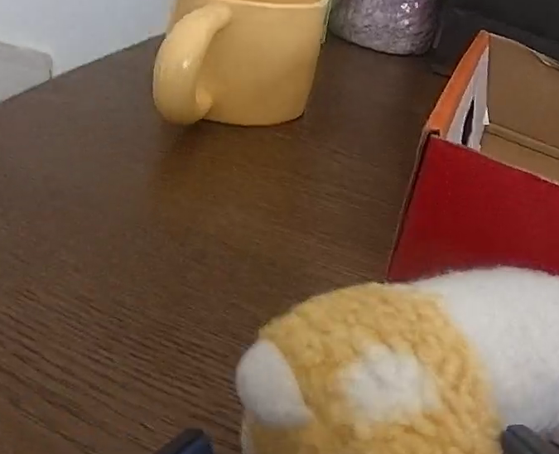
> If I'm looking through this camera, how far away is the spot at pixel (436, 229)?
9.0 in.
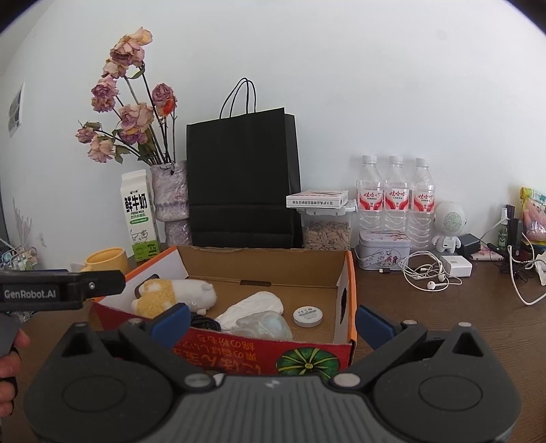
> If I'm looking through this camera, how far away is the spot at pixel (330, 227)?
20.3 in.
